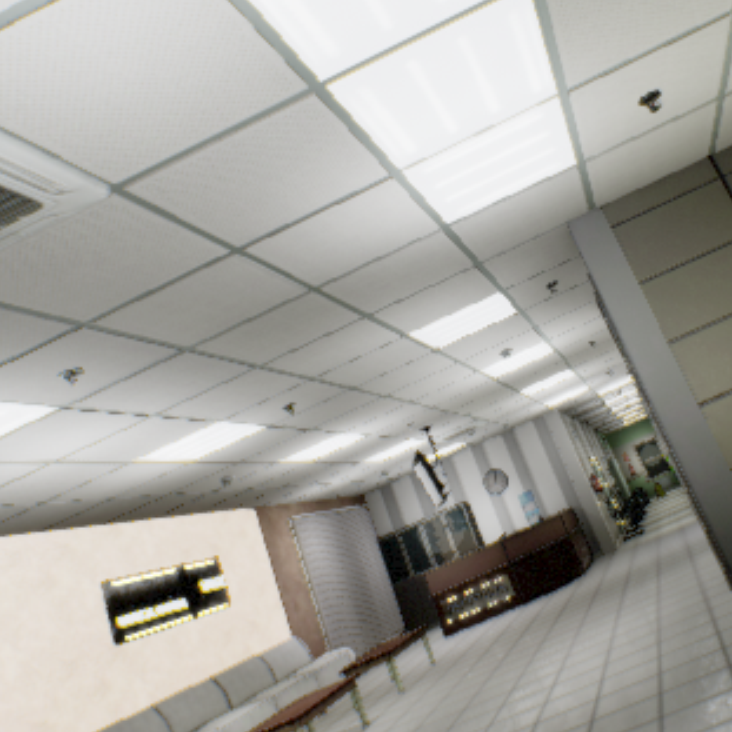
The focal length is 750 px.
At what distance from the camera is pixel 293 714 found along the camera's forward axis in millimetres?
8212

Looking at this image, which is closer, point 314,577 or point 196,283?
point 196,283

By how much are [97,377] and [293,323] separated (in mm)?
1330

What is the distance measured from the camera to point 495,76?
343cm

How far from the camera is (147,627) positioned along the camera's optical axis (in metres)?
10.4

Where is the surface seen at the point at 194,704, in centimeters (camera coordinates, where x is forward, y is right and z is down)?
(1033, -197, 406)

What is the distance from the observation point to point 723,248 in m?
5.21

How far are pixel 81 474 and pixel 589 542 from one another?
12054mm

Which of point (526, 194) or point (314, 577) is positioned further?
point (314, 577)

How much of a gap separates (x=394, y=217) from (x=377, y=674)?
35.3 feet

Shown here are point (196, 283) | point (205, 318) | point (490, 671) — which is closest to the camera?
point (196, 283)

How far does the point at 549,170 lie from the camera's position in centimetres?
464

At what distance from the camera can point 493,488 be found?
17554 millimetres

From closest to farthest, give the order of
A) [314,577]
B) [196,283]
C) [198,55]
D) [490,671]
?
[198,55]
[196,283]
[490,671]
[314,577]

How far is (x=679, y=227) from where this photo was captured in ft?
17.5

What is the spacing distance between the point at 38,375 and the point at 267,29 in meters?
3.17

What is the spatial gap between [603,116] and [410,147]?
4.11 feet

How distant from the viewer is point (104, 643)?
9.81 m

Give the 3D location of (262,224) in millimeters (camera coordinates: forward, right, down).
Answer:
(4152, -531, -780)

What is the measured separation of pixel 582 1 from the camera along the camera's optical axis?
305 cm

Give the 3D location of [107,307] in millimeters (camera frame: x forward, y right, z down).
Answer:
(4527, -1403, -362)

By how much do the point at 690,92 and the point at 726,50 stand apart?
37 cm

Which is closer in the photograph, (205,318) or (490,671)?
(205,318)
